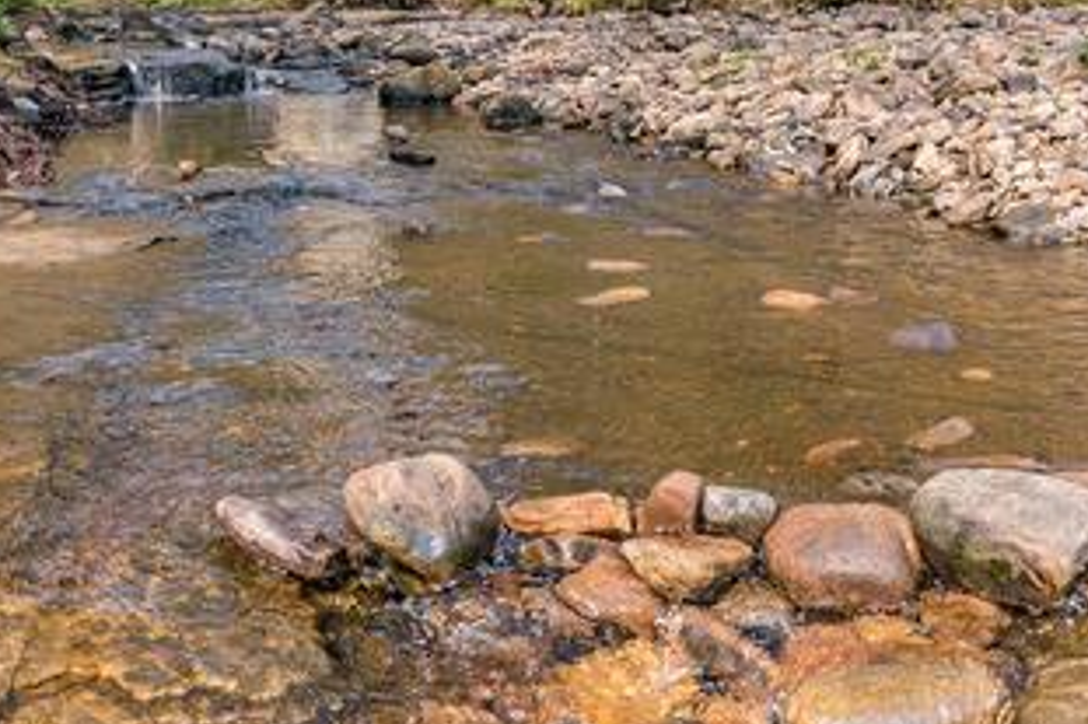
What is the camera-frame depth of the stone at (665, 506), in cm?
254.5
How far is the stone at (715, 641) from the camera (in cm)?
217.4
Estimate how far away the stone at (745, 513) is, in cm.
251.4
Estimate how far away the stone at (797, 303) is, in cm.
431.2
